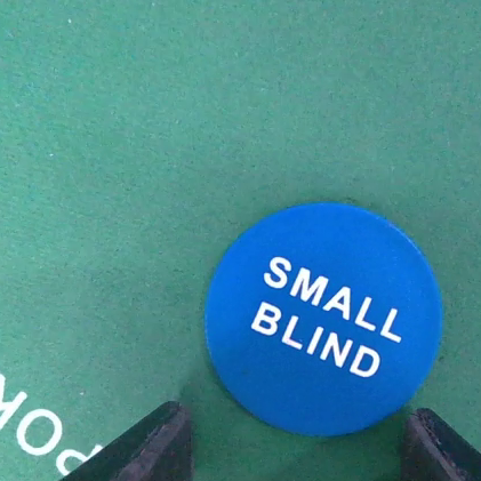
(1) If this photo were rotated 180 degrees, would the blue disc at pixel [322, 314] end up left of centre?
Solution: yes
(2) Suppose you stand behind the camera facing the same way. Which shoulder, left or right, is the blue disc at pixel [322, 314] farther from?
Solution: left
